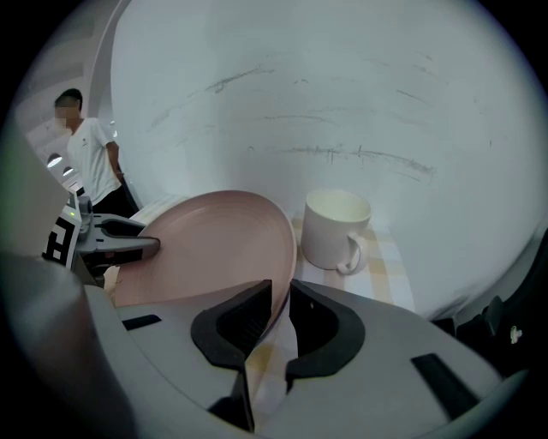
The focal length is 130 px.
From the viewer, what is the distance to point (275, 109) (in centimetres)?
18.8

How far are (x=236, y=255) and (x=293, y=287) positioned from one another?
96mm

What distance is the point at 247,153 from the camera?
252 mm

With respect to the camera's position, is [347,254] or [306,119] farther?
[306,119]

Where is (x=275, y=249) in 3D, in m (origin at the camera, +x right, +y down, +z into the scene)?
(-0.004, 0.039, 0.151)

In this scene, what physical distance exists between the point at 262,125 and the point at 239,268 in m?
0.244

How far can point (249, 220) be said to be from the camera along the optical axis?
0.186 m

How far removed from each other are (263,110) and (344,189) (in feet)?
0.691

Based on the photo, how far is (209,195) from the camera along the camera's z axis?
20.3 cm

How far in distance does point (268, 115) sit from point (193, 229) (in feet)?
0.784

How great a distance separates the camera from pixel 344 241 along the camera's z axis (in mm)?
129

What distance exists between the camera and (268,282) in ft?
0.317

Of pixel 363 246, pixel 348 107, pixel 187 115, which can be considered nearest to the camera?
pixel 363 246

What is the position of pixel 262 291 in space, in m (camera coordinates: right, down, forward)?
(-0.012, 0.053, 0.085)

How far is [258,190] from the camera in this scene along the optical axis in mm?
295

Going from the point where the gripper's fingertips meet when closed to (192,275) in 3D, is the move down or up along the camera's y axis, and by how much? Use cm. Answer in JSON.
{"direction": "down", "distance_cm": 2.7}

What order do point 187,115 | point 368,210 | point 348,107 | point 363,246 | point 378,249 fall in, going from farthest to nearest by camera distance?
point 187,115 > point 378,249 > point 348,107 > point 368,210 > point 363,246

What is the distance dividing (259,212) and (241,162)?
0.152 m

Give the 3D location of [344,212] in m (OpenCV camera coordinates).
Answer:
(0.071, -0.006, 0.129)

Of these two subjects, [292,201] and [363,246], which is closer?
[363,246]

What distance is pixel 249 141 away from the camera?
0.235 meters

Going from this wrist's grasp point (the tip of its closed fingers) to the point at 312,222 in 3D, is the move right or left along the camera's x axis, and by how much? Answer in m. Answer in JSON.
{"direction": "right", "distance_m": 0.046}

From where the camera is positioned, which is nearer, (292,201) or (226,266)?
(226,266)

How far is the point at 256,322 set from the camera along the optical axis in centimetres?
7.5

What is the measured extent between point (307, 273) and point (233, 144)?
287 mm

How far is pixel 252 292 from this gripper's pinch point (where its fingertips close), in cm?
2.7

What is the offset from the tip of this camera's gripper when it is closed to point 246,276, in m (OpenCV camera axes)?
(-0.033, 0.019, 0.041)
